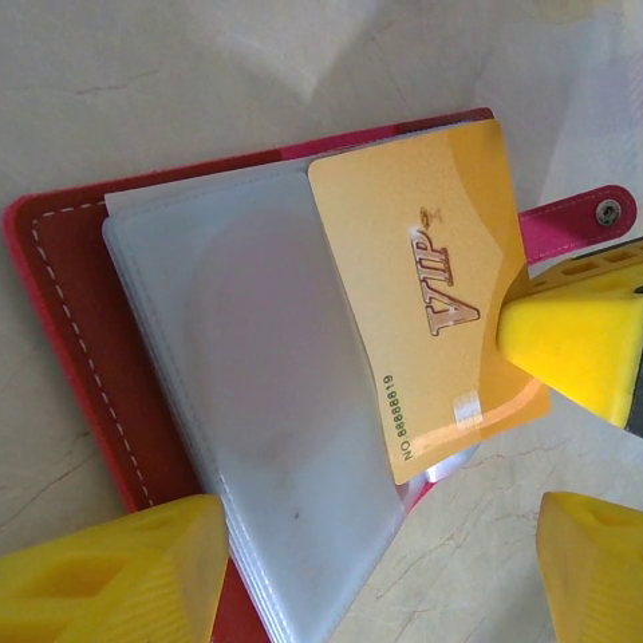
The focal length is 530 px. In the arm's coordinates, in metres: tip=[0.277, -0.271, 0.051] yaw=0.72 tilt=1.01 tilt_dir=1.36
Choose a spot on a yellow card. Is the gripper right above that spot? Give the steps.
Yellow card: at (413, 294)
Where the gripper would land: (296, 503)
Offset right in the picture: about 0.036 m
Offset up in the picture: about 0.046 m
Picture right, in the arm's axes = (cos(yaw), sin(yaw)) = (cos(0.72), sin(0.72)) = (0.752, 0.659)
Picture up, in the arm's axes = (-sin(yaw), cos(yaw)) = (-0.659, 0.752)
Move = offset right * picture right + offset up * picture up = 0.036 * (0.752, 0.659) + 0.046 * (-0.659, 0.752) = (-0.003, 0.058) m
Goal = tip + move = (0.277, -0.271) + (-0.003, 0.058) = (0.274, -0.213) m
Length of the move = sqrt((-0.003)^2 + 0.058^2) = 0.058 m
Lined up (within 0.02 m)? 0.058 >= 0.02, so no
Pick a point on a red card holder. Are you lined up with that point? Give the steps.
Red card holder: at (71, 323)
Where the gripper would land: (296, 503)
Offset right in the picture: about -0.041 m
Offset up in the picture: about 0.035 m
Picture right, in the arm's axes = (cos(yaw), sin(yaw)) = (cos(0.72), sin(0.72)) = (0.752, 0.659)
Picture up, in the arm's axes = (-sin(yaw), cos(yaw)) = (-0.659, 0.752)
Move = offset right * picture right + offset up * picture up = -0.041 * (0.752, 0.659) + 0.035 * (-0.659, 0.752) = (-0.054, -0.001) m
Goal = tip + move = (0.277, -0.271) + (-0.054, -0.001) = (0.223, -0.272) m
Length of the move = sqrt((-0.054)^2 + (-0.001)^2) = 0.054 m
Lined up (within 0.02 m)? 0.054 >= 0.02, so no
